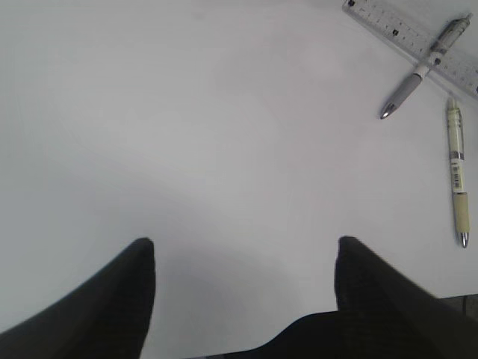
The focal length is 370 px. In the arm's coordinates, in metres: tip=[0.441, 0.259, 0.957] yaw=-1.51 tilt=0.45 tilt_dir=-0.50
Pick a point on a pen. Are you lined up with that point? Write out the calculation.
Pen: at (458, 25)
Spot straight below the gripper: (186, 208)
Offset right in the image ~ 0.257 m
Offset up in the image ~ 0.170 m
Image right, in the arm's axes = (cos(yaw), sin(yaw)) = (cos(-1.51), sin(-1.51)) = (0.061, -0.998)
Image up, in the arm's axes = (-sin(yaw), cos(yaw)) = (0.998, 0.061)
Move = offset right * image right + offset up * image up = 0.257 * (0.061, -0.998) + 0.170 * (0.998, 0.061) = (0.185, -0.246) m
New position = tip + move = (0.441, 0.259) + (0.185, -0.246) = (0.626, 0.013) m
Distance to move = sqrt(0.185**2 + (-0.246)**2) = 0.308 m
Lined up (within 0.02 m)? 0.308 >= 0.02, so no
